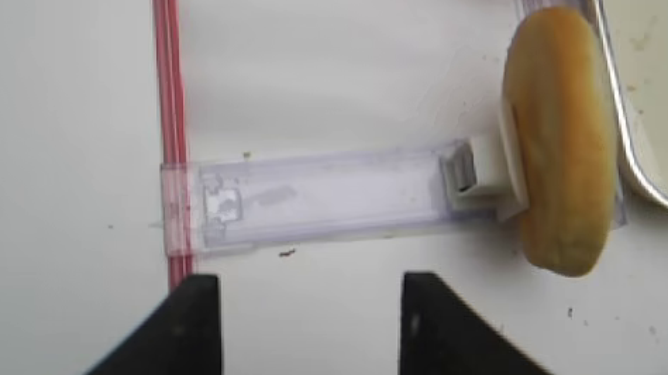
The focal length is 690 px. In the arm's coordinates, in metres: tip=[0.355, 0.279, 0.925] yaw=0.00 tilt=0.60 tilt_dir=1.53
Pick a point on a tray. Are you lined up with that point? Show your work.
Tray: pixel (644, 174)
Where the gripper would land, going straight down: (296, 321)
Offset right in the picture ≈ 0.150 m
Offset up in the picture ≈ 0.062 m
Picture right, in the arm's axes = (cos(yaw), sin(yaw)) = (cos(0.00), sin(0.00)) = (1.000, 0.000)
Picture up, in the arm's axes = (-sin(yaw), cos(yaw)) = (0.000, 1.000)
Move = offset right * picture right + offset up * picture up = 0.150 * (1.000, 0.000) + 0.062 * (0.000, 1.000) = (0.150, 0.062) m
New position = tip + move = (0.355, 0.279) + (0.150, 0.062) = (0.505, 0.341) m
Length of the move = sqrt(0.150^2 + 0.062^2) = 0.162 m
Lined up (within 0.02 m)? 0.162 >= 0.02, so no
